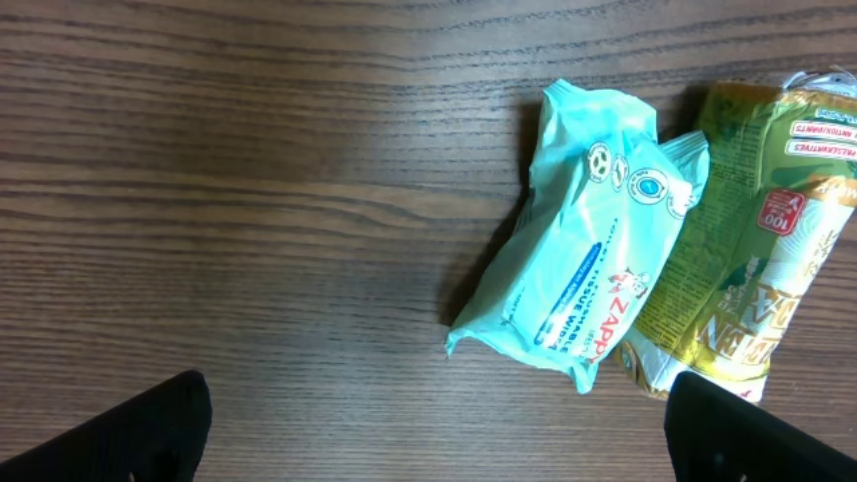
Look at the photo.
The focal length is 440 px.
tool tip to the teal packet near (617, 185) - 4.3 inches
lateral correction for the green packet near (769, 218) - right
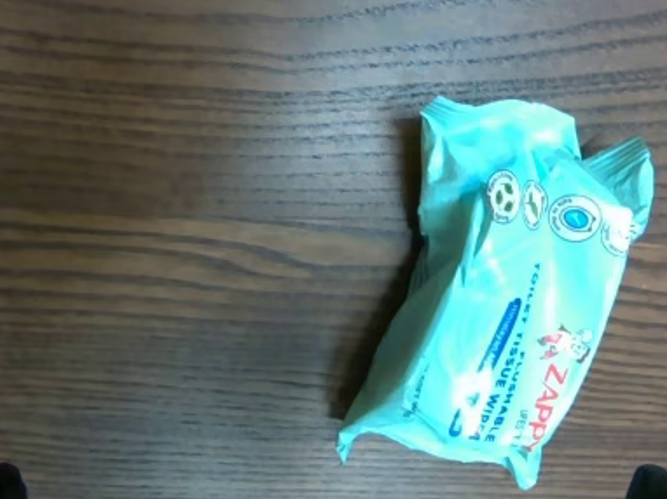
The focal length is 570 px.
tool tip to the teal packet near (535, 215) - 4.1 inches
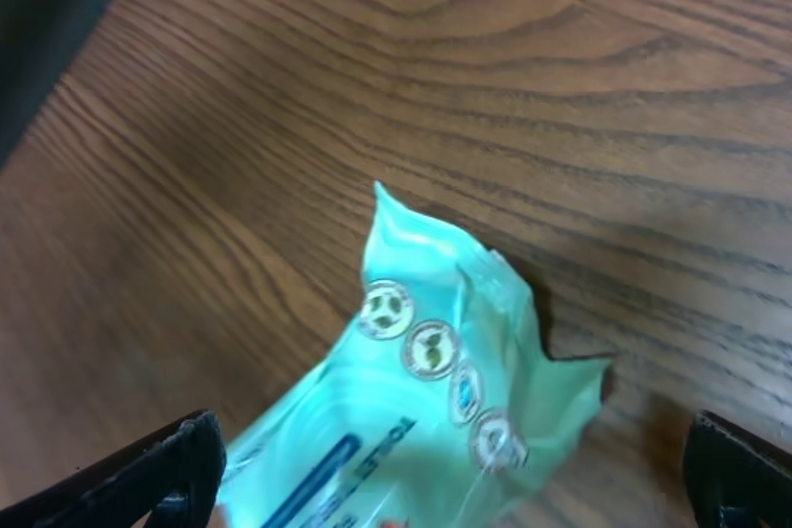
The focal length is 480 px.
tool tip to the teal packet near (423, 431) - 0.6 inches
